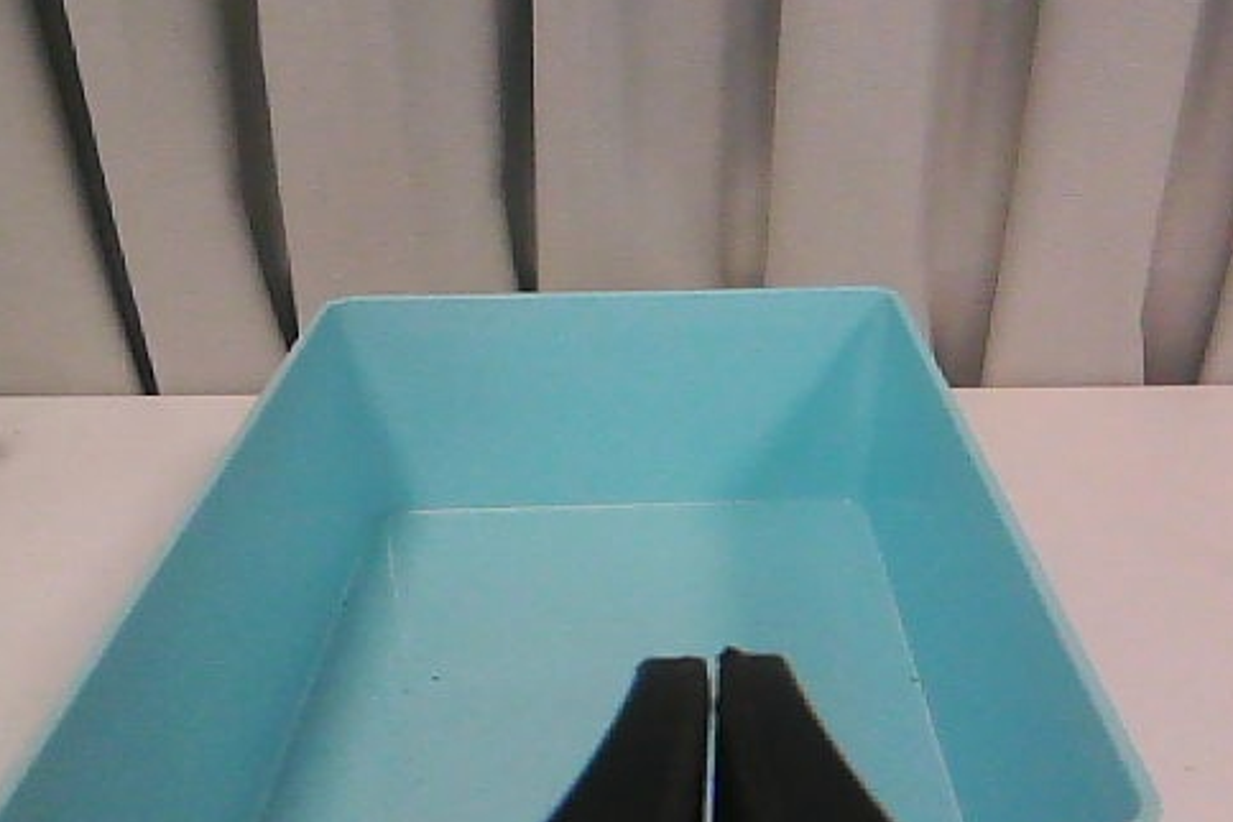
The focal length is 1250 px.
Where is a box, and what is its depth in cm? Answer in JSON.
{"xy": [565, 315], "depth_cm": 53.1}
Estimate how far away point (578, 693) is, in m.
0.456
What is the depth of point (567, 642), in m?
0.484
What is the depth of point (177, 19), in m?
0.579
